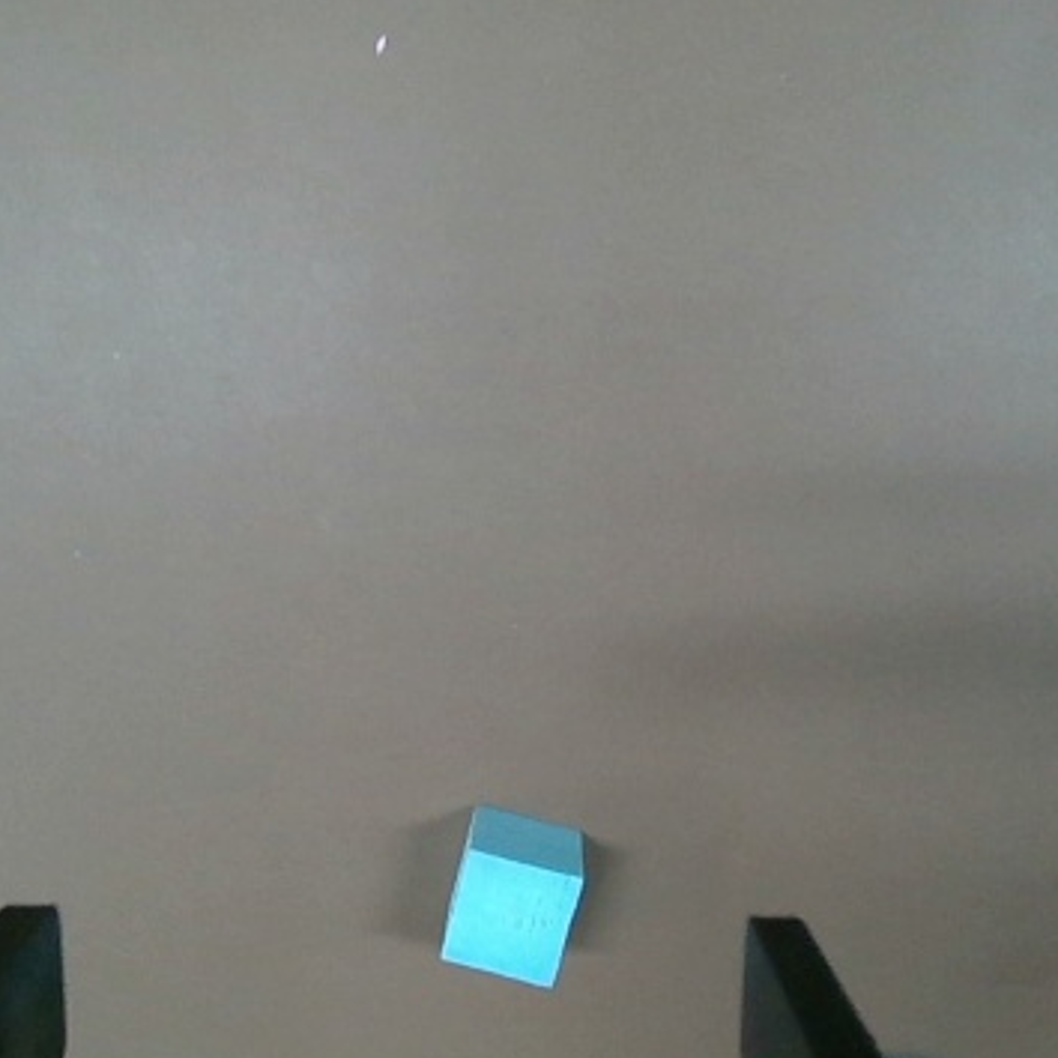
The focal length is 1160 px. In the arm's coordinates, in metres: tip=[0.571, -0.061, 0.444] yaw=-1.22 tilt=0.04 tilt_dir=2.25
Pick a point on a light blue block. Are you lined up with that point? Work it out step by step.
Light blue block: at (518, 877)
Spot straight below the gripper: (493, 570)
Gap right in the picture ≈ 0.011 m
Gap up in the picture ≈ -0.147 m
Picture right, in the arm's axes = (cos(yaw), sin(yaw)) = (cos(-1.22), sin(-1.22)) = (0.344, -0.939)
Picture up, in the arm's axes = (-sin(yaw), cos(yaw)) = (0.939, 0.344)
Move = gap right × picture right + gap up × picture up = 0.011 × (0.344, -0.939) + (-0.147) × (0.939, 0.344) = (-0.134, -0.061) m
Target = tip + move = (0.571, -0.061) + (-0.134, -0.061) = (0.437, -0.122) m
Length of the move = √((-0.134)² + (-0.061)²) = 0.147 m
Lined up (within 0.02 m)? 0.147 ≥ 0.02, so no
